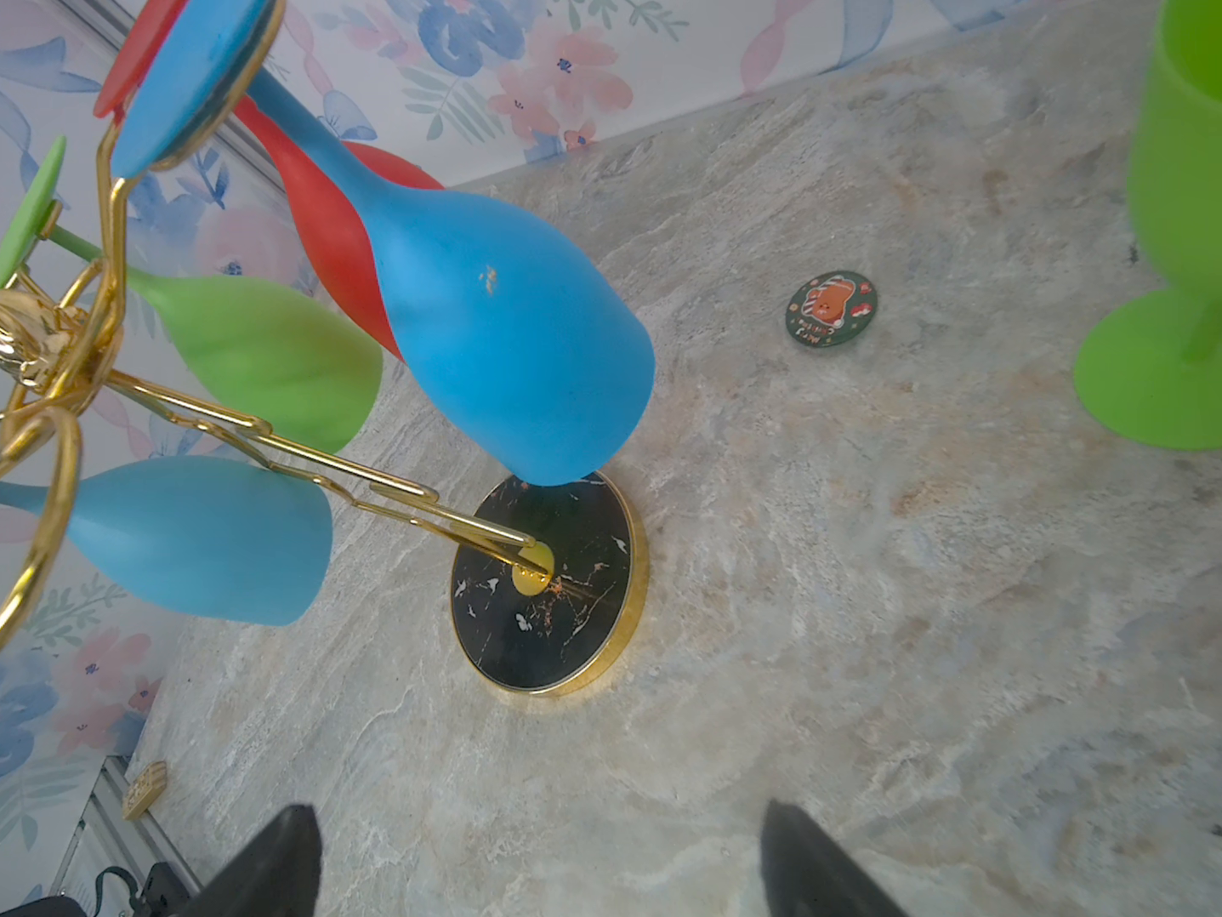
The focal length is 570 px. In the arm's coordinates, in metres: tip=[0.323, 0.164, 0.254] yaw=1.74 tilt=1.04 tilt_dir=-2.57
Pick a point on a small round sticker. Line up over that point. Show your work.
Small round sticker: at (834, 303)
Where the gripper would land: (809, 814)
Error right in the image ≈ 0.069 m
Error up in the image ≈ 0.259 m
Image right, in the arm's axes = (cos(yaw), sin(yaw)) = (cos(1.74), sin(1.74)) = (-0.168, 0.986)
Image up, in the arm's axes = (-sin(yaw), cos(yaw)) = (-0.986, -0.168)
Move = error right · image right + error up · image up = 0.069 · (-0.168, 0.986) + 0.259 · (-0.986, -0.168) = (-0.267, 0.025) m
Target = tip + move = (0.323, 0.164) + (-0.267, 0.025) = (0.056, 0.189) m
Distance to move = √((-0.267)² + 0.025²) = 0.268 m
Lined up already (within 0.02 m)? 0.268 ≥ 0.02, so no
